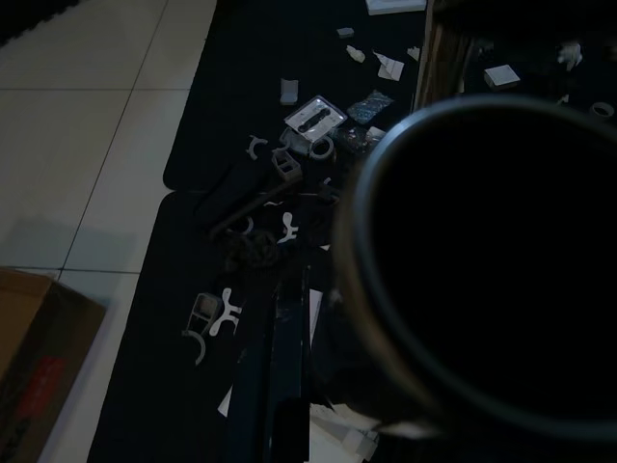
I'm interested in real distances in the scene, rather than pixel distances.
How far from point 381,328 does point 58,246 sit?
0.95 metres

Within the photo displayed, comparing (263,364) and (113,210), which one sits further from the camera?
(113,210)

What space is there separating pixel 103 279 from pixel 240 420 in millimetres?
811

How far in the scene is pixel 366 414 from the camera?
0.207 feet

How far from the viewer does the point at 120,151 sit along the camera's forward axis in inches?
36.10

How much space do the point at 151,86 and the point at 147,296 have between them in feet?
1.95

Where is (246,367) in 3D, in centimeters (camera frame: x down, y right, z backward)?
(2.6, -1.3, -7.4)

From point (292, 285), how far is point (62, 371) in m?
0.72

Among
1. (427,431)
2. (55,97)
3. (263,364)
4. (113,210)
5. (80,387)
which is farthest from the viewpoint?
(55,97)

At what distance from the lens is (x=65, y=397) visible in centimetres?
65.4

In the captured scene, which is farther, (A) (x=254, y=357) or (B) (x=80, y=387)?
(B) (x=80, y=387)

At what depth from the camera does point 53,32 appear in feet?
3.77

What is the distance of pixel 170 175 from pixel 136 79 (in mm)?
361

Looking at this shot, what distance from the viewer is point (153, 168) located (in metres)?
0.89

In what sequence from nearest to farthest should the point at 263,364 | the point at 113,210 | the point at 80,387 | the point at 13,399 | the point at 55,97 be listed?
the point at 263,364 → the point at 13,399 → the point at 80,387 → the point at 113,210 → the point at 55,97

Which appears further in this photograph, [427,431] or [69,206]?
[69,206]

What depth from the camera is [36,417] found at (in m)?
0.60

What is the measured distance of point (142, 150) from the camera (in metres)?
0.92

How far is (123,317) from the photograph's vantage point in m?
0.72

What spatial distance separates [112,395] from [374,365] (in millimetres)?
764

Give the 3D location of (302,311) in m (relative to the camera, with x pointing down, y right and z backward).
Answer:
(0.016, -0.003, -0.080)

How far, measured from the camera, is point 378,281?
3.9 cm

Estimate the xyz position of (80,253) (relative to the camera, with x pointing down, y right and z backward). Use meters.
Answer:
(0.045, -0.491, -0.796)
